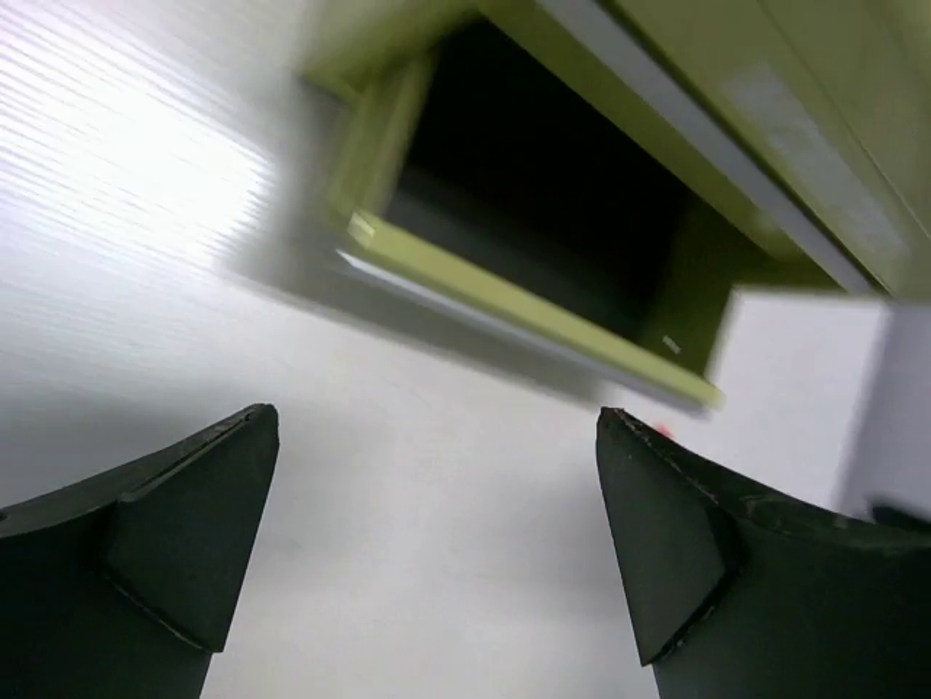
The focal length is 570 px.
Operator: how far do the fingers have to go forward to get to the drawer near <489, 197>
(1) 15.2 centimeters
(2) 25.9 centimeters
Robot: (1)
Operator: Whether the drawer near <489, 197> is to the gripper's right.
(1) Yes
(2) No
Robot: (1)
